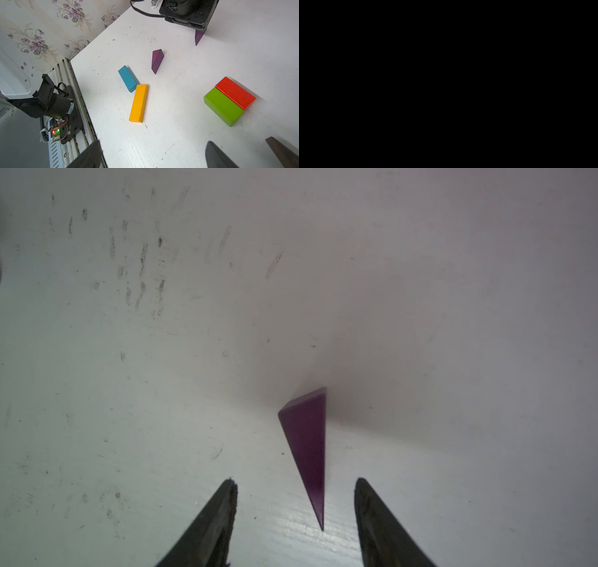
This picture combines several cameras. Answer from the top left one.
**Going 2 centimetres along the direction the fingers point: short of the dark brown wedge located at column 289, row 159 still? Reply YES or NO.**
YES

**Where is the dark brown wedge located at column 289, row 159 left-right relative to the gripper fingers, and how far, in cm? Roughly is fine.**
18 centimetres right

